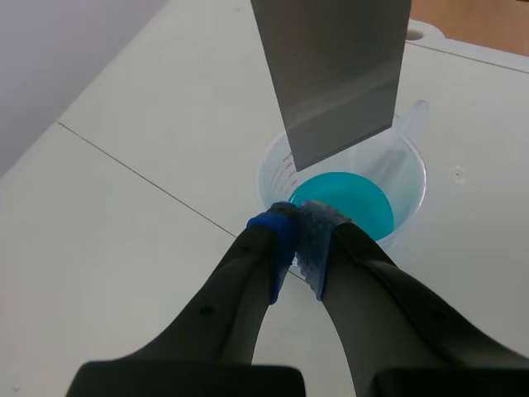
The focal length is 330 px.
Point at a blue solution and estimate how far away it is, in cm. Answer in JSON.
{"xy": [348, 192], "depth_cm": 24.2}
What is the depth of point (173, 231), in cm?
28.6
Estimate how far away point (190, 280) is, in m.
0.26
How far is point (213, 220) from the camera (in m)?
0.28
